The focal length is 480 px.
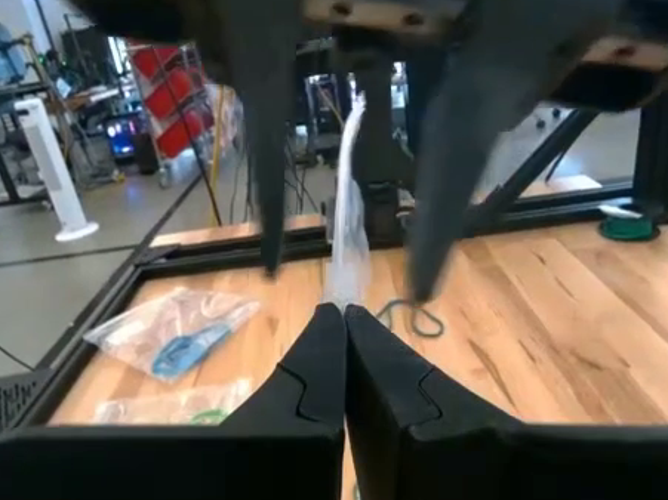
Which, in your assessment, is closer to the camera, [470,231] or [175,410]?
[175,410]

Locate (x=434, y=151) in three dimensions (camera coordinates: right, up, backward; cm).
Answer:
(2.4, 2.3, -11.5)

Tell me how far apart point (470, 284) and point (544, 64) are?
1.581 feet

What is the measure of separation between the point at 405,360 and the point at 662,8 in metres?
0.113

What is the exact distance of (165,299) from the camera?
2.046ft

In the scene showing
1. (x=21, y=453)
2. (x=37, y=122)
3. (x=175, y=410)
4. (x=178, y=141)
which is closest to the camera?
(x=21, y=453)

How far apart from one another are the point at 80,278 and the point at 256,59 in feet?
9.282

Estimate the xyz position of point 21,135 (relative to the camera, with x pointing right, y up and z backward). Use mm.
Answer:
(-2595, 955, -3779)

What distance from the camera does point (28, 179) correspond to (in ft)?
12.935

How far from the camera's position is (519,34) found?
0.114 meters

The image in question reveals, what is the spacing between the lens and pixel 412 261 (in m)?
0.115

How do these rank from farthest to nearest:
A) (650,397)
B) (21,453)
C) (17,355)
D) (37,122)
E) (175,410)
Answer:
(37,122) > (17,355) > (175,410) > (650,397) > (21,453)

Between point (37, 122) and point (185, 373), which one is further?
point (37, 122)

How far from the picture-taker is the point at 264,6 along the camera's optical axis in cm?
11.0

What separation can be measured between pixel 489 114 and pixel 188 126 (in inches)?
146.43

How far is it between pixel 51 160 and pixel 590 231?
3224 mm

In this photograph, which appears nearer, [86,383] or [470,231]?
[86,383]

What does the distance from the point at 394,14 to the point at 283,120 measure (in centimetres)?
5.1

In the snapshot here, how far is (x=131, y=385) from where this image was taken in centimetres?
48.5

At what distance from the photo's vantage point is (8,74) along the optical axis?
3.510 meters

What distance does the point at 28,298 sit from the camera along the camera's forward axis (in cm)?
244.3

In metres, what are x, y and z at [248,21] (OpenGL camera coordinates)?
(-0.020, 0.053, -0.110)

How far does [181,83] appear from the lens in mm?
3497
